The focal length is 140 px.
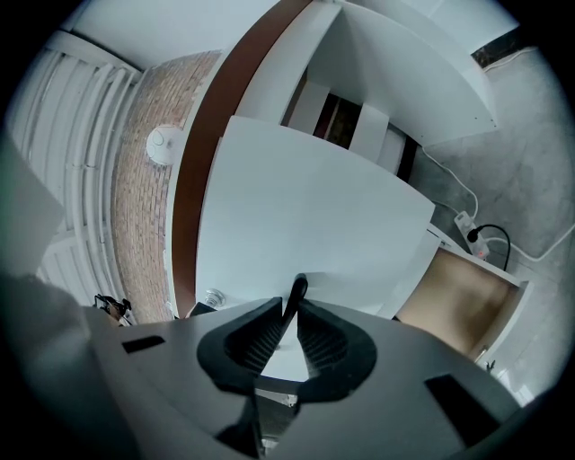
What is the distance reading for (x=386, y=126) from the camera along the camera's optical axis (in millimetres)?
478

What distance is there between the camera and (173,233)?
15.3 centimetres

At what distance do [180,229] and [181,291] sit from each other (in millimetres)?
125

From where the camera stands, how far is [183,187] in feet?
0.477

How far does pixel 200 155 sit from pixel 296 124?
0.542 m

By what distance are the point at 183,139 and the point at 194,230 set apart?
0.138m

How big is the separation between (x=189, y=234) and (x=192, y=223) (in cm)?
2.0

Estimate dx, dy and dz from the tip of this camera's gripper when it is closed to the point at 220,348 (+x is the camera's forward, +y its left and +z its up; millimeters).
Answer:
(-67, 19, 7)

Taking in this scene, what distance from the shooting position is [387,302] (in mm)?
230

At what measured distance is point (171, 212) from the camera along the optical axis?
141mm

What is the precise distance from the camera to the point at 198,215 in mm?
197

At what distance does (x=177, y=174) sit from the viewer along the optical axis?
0.128 m

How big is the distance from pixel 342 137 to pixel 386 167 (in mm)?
300

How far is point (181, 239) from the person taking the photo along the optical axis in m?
0.171

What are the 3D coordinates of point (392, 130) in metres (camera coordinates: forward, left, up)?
(0.561, -0.595, 0.572)

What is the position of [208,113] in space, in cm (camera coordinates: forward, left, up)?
(12.5, 10.1, 14.7)

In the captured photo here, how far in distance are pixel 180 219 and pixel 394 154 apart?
3.188 ft

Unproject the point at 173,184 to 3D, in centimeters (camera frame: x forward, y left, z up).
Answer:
(13.1, 14.0, 5.5)

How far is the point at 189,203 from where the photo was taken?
166mm
